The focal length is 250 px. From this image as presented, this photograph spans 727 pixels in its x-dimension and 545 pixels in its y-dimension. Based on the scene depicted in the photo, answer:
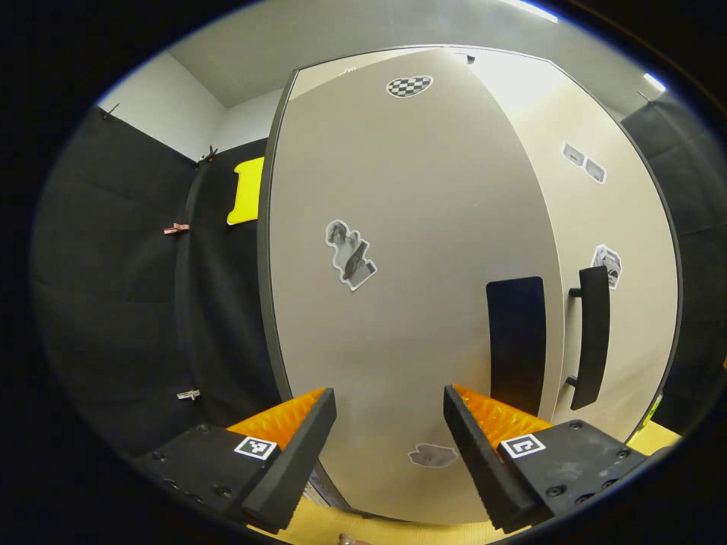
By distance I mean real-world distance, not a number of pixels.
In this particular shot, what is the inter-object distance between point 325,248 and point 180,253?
92.1cm

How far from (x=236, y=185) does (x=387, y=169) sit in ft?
2.880

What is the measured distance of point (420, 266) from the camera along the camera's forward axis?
19.5 cm

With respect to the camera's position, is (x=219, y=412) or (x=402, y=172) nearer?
(x=402, y=172)

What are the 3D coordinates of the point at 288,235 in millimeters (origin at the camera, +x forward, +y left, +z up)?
(246, 80, 44)

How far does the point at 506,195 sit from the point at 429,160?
0.258 ft

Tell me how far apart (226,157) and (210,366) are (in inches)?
39.67

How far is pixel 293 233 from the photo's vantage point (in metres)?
0.244

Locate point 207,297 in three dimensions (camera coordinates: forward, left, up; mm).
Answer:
(785, 596, -102)

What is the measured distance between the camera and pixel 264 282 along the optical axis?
253mm

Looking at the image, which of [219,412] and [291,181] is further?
[219,412]

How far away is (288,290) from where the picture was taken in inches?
9.48

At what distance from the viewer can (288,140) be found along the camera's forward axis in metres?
0.264

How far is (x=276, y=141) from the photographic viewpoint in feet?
0.887

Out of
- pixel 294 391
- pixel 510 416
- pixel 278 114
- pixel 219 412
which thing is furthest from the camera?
pixel 219 412

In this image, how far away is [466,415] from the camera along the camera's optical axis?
100 millimetres

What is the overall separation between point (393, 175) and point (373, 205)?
0.039 meters

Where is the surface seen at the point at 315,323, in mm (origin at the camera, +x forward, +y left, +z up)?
(228, 47, -56)

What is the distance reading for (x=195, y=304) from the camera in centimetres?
77.7

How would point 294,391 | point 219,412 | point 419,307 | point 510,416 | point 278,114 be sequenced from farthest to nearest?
point 219,412
point 278,114
point 294,391
point 419,307
point 510,416

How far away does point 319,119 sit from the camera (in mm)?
250

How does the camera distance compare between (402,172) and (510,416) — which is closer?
(510,416)

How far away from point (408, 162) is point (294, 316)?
0.204 m
